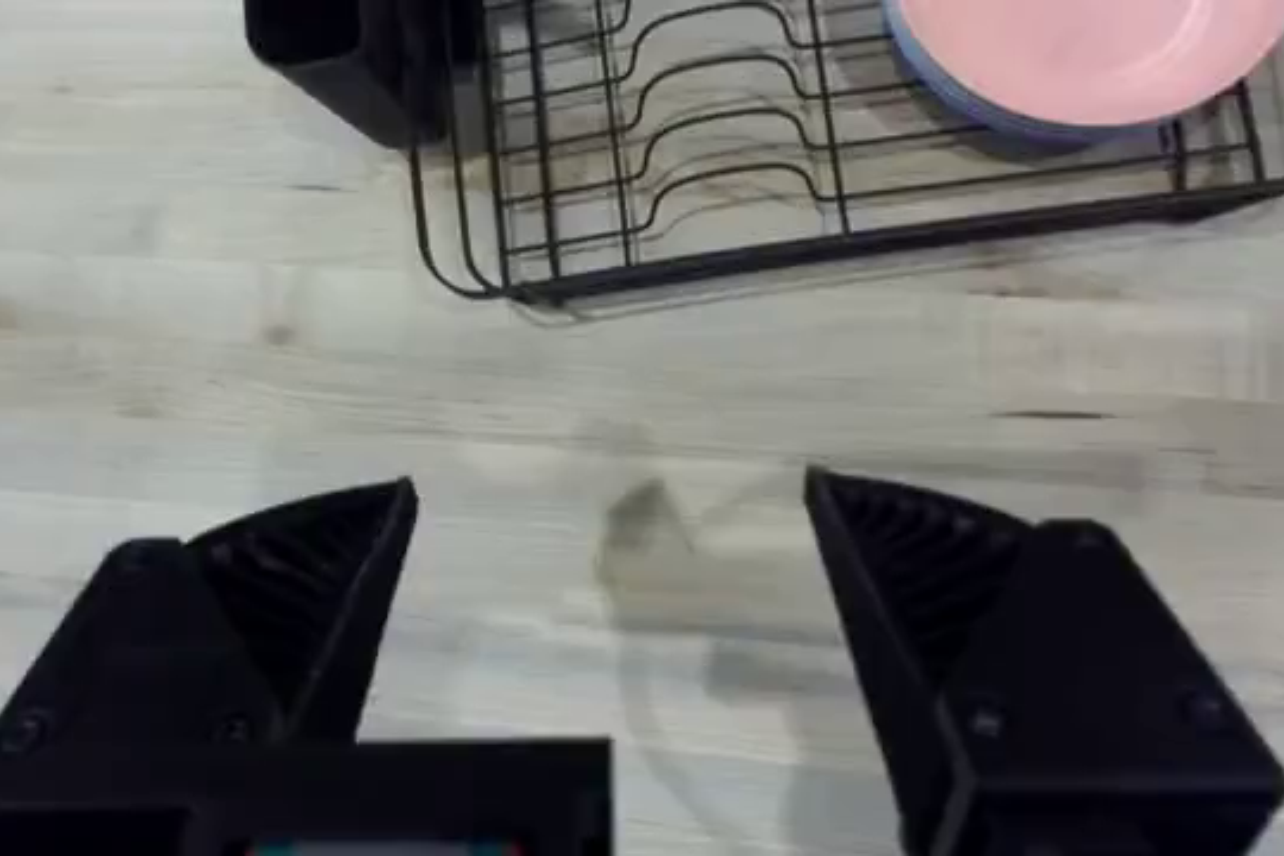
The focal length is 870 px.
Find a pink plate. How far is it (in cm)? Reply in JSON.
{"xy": [1106, 63], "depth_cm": 39.7}
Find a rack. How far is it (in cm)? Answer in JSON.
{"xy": [700, 139], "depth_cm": 46.3}
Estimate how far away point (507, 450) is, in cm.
46.2
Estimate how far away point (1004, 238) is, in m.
0.437
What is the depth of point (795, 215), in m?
0.453
